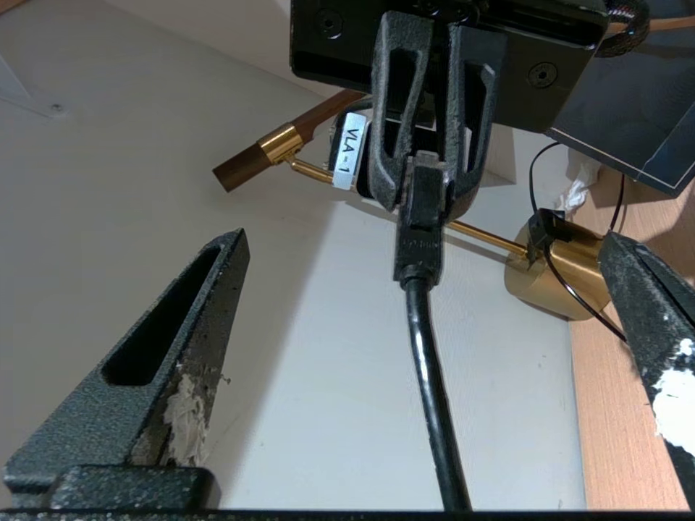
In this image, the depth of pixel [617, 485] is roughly 478 mm.
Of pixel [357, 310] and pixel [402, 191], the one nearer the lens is pixel [402, 191].
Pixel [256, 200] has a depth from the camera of 651 mm.
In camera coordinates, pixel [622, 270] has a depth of 110 mm.
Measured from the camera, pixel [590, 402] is 569 mm away.
